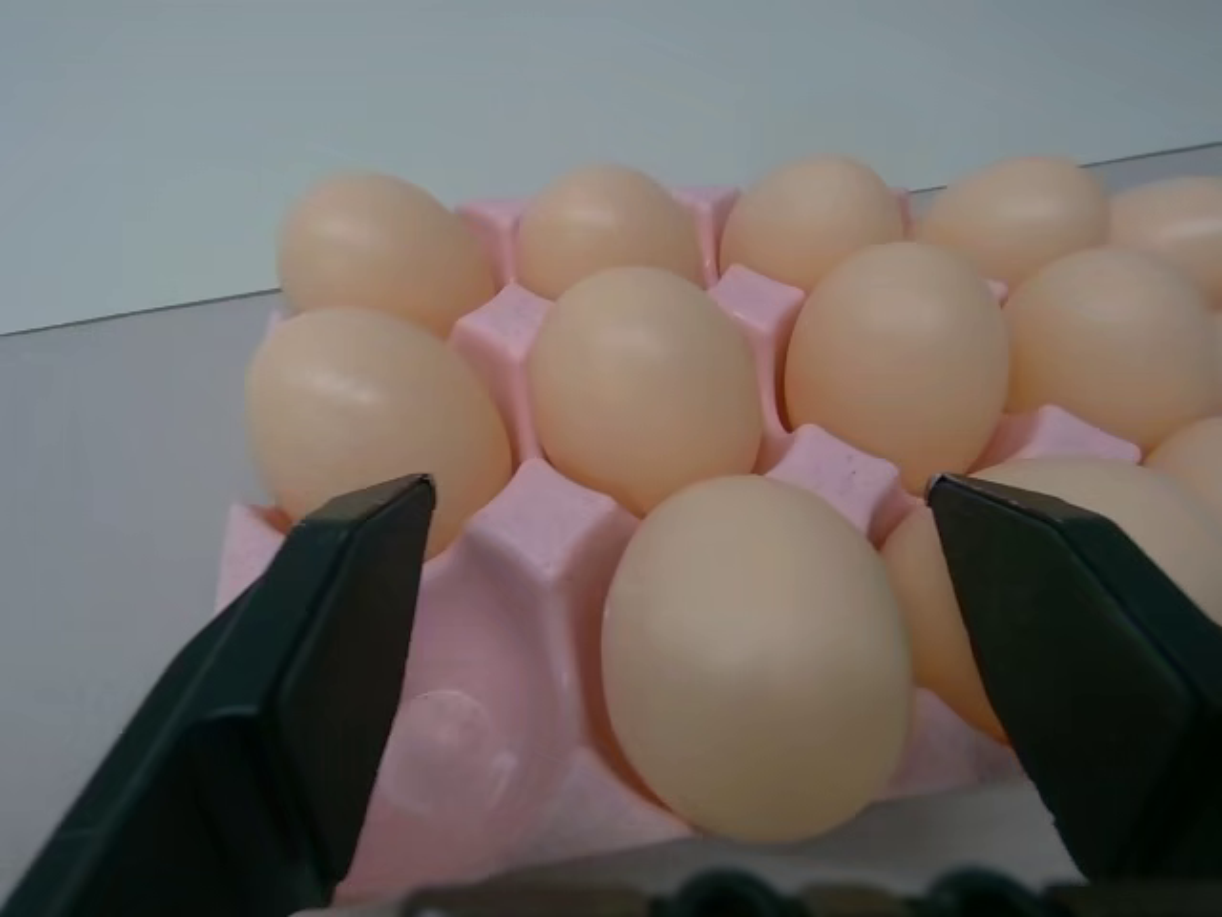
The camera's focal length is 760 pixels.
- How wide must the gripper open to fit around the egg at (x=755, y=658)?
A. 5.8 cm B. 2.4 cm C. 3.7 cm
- C
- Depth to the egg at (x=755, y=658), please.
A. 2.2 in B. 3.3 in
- B
